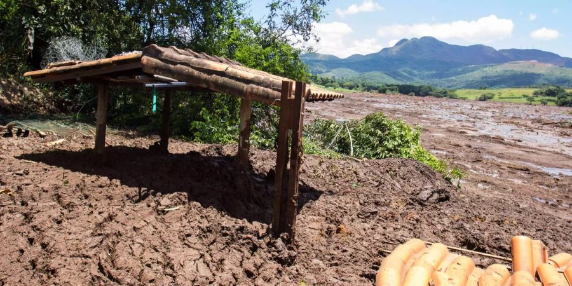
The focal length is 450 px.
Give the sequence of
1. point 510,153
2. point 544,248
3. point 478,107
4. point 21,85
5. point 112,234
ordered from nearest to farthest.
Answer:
point 112,234, point 544,248, point 21,85, point 510,153, point 478,107

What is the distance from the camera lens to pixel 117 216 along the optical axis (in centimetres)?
545

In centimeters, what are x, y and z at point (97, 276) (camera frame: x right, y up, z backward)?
(-180, -128, -427)

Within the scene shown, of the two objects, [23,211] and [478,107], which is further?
[478,107]

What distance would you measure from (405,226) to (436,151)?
9.93 meters

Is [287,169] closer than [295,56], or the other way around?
[287,169]

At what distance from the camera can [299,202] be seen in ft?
24.4

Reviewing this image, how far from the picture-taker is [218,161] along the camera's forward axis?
26.2ft

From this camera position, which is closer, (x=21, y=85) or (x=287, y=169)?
(x=287, y=169)

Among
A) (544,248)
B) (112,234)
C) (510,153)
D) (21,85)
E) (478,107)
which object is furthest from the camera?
(478,107)

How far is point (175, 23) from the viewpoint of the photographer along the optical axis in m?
13.7

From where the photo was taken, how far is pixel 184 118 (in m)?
12.5

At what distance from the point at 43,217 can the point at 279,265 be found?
2.79 m

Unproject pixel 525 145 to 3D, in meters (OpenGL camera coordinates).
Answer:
(10.57, -0.13, -19.75)

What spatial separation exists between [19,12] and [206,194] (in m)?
10.8

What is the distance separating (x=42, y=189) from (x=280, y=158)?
3.31 m

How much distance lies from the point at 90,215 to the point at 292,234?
243cm

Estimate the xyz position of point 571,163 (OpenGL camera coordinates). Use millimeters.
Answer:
(10571, -764, -16547)

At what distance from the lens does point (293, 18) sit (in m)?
15.4

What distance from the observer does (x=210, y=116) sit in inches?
470

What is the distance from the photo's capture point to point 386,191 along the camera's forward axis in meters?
9.07

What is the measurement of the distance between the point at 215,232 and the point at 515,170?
40.1 ft

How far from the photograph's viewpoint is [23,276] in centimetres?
419
